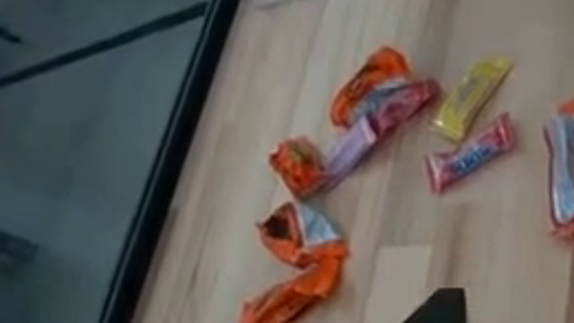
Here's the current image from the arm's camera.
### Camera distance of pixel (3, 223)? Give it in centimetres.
316.0 cm

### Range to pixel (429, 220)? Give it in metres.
0.425 m

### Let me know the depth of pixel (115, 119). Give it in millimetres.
2866 mm

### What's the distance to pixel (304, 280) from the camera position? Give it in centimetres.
46.0 cm

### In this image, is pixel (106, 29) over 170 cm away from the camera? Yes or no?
yes

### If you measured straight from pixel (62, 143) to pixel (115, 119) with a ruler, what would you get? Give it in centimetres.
36.1 cm

